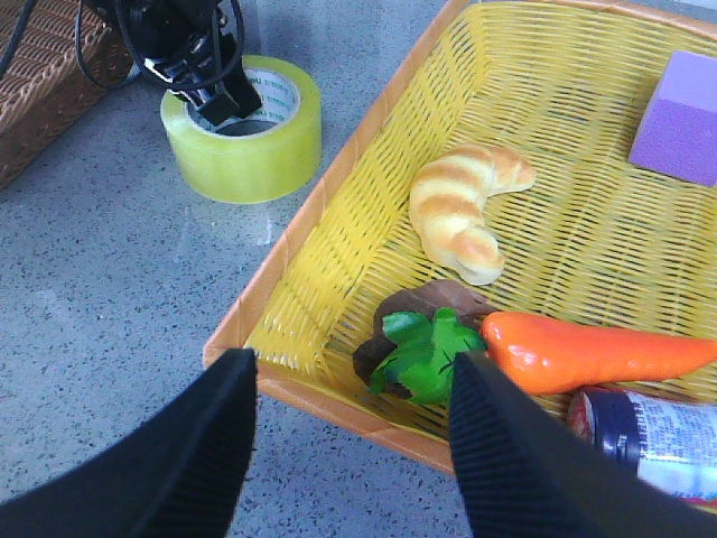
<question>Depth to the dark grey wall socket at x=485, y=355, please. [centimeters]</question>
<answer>I can't see the dark grey wall socket here.</answer>
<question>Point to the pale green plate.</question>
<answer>I can't tell, because I don't see any pale green plate.</answer>
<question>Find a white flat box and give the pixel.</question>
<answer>I can't answer that: there isn't a white flat box in the photo.</answer>
<question>At which pixel can you see a carrot, and how far away, in centimeters?</question>
<answer>x=599, y=348, 27.6 cm</answer>
